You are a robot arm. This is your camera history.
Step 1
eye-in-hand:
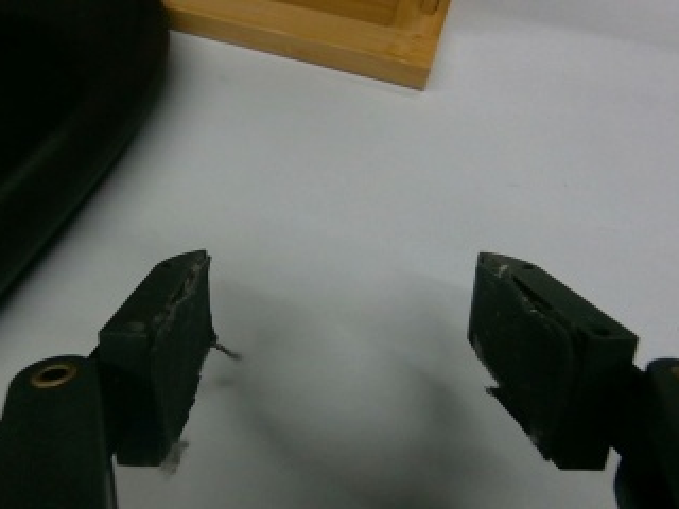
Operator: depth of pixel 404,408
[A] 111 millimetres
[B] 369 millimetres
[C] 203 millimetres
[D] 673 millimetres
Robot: A
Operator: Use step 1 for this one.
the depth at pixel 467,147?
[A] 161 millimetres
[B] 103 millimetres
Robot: A
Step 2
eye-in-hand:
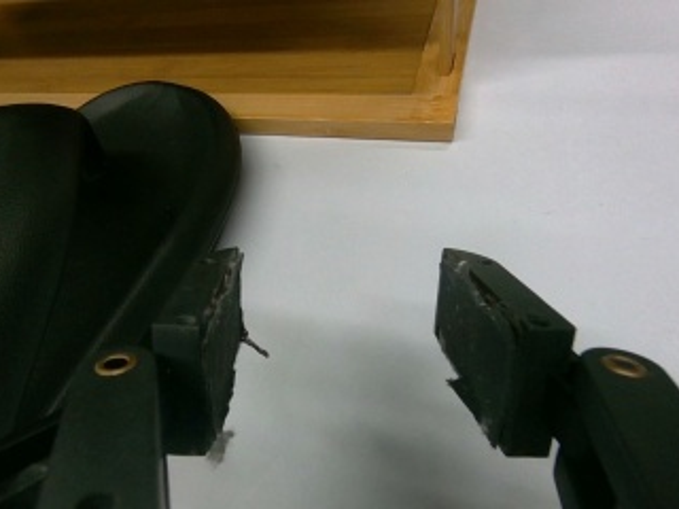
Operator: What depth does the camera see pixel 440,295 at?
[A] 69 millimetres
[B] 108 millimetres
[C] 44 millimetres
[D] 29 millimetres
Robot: B
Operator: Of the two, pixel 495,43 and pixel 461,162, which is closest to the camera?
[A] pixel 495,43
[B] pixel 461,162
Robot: B
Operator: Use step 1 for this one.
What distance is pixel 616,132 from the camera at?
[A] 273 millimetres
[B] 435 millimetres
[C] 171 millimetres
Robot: C
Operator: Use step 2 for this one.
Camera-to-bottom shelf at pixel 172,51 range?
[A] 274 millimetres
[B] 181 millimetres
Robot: A
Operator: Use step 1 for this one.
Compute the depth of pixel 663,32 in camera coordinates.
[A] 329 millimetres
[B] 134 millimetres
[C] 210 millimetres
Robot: C
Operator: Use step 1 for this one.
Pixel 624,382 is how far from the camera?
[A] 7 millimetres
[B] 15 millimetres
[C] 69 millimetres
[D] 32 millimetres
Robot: C
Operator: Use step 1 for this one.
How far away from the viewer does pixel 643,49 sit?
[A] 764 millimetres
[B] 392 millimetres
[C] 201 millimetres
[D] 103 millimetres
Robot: C
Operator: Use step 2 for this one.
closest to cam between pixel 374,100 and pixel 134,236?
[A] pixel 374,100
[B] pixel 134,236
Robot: B
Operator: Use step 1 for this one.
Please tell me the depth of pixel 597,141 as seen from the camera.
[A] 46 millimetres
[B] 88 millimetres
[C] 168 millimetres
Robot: C
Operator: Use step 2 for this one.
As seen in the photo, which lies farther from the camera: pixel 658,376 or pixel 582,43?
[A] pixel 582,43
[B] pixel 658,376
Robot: A
